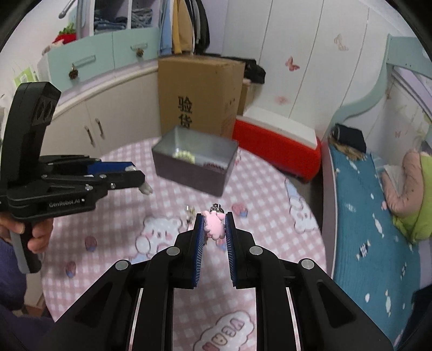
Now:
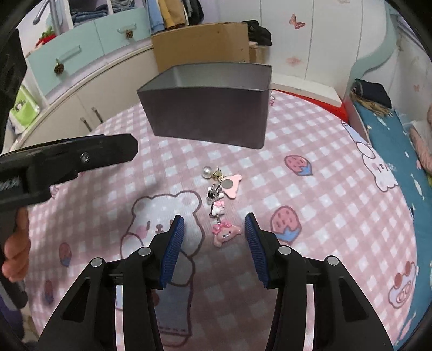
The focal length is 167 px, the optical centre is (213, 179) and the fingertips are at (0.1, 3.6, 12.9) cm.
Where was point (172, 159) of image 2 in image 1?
[168, 196]
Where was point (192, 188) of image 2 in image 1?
[178, 215]
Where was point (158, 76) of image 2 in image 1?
[164, 136]
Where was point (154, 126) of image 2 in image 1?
[157, 168]
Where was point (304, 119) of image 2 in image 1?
[256, 178]
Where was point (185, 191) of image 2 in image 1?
[174, 216]
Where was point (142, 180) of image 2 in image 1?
[149, 205]
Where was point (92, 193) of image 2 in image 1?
[112, 207]
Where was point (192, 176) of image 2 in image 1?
[179, 209]
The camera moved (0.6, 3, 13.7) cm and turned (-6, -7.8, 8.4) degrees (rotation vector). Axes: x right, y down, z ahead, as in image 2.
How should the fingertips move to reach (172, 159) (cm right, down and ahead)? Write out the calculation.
In image 1: (168, 196)
Lens distortion: small
Corrected for the turn = (168, 196) rotated by (6, 7.8, -8.4) degrees = (193, 183)
Parallax in y = 183 - 159 = 24 px
Pixels from centre = 183 - 179 = 4 px
Depth = (focal length · move down - pixels from centre · move ahead) / parallax = (167 · 3 - 4 · 13.7) / 24 = (501 - 54.8) / 24 = 446.2 / 24 = 18.6 cm
Right of the camera = (x - centre x) · depth / focal length = (172 - 213) · 18.6 / 167 = -4.6 cm
Down from the camera = (y - centre y) · depth / focal length = (159 - 179) · 18.6 / 167 = -2.2 cm
Offset = (right, down, depth) - fingertips = (-4.6, -2.2, 18.6) - (0.1, 3.6, 12.9) = (-4.7, -5.8, 5.7) cm
Is that point where the fingertips would close? no
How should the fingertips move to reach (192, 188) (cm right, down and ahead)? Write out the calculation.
In image 1: (178, 215)
Lens distortion: too large to triangulate
Depth by eye ≈ 15.6 cm
Right of the camera = (x - centre x) · depth / focal length = (192 - 213) · 15.6 / 167 = -2.0 cm
Down from the camera = (y - centre y) · depth / focal length = (188 - 179) · 15.6 / 167 = 0.8 cm
Offset = (right, down, depth) - fingertips = (-2.0, 0.8, 15.6) - (0.1, 3.6, 12.9) = (-2.1, -2.8, 2.7) cm
Is that point where the fingertips would close? no
